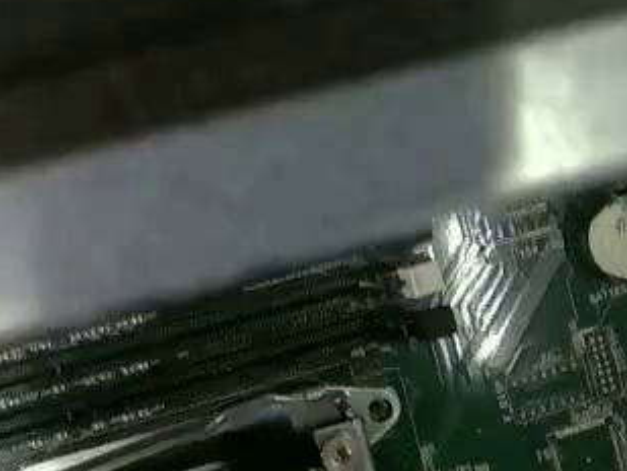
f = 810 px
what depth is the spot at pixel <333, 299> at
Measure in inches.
7.4
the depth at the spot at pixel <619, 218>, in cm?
19.7
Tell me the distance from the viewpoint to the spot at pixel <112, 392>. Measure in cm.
18.0
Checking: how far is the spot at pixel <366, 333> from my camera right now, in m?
0.191
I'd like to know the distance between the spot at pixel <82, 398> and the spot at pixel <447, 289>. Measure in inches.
3.5
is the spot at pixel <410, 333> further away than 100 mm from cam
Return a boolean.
True
